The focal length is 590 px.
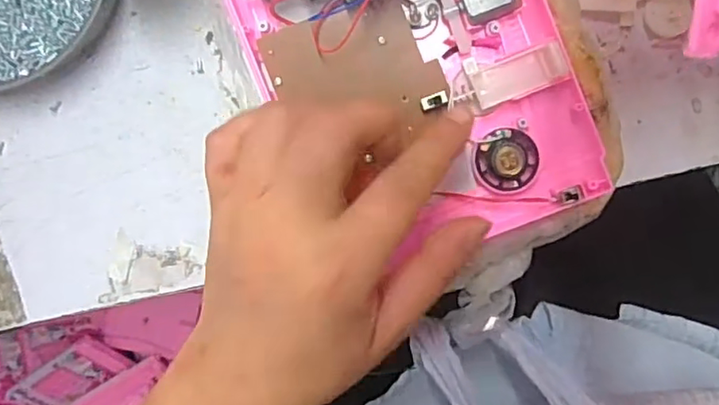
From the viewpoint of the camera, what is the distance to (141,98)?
0.311 meters

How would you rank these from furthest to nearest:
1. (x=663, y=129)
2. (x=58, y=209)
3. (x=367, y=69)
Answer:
(x=58, y=209), (x=663, y=129), (x=367, y=69)

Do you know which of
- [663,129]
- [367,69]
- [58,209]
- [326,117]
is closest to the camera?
[326,117]

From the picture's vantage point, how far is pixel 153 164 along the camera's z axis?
31.7 centimetres

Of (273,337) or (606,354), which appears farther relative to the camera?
(606,354)

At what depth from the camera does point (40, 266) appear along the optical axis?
13.12 inches

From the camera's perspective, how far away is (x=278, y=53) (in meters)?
0.263

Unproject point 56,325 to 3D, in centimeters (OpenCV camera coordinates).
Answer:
(-47.7, 18.8, 98.6)

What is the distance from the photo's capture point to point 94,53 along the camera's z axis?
1.009ft

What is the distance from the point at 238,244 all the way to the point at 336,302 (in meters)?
0.043

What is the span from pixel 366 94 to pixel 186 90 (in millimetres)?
105

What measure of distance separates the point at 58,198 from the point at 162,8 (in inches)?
4.52

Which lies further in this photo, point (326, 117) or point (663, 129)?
point (663, 129)

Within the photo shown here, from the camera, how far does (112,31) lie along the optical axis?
30.6cm

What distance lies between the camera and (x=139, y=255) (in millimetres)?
327

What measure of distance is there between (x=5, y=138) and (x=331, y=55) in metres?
0.188

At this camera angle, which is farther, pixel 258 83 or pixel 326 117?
pixel 258 83

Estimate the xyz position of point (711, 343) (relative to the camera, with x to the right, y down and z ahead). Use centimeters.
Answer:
(19.8, 7.8, 32.9)

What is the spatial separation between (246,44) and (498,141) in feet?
0.402

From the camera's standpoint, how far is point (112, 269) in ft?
1.076

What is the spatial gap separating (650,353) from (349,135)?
216 mm

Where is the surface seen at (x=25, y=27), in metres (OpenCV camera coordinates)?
(-0.164, -0.088, 0.291)

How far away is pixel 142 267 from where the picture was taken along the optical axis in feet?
1.076
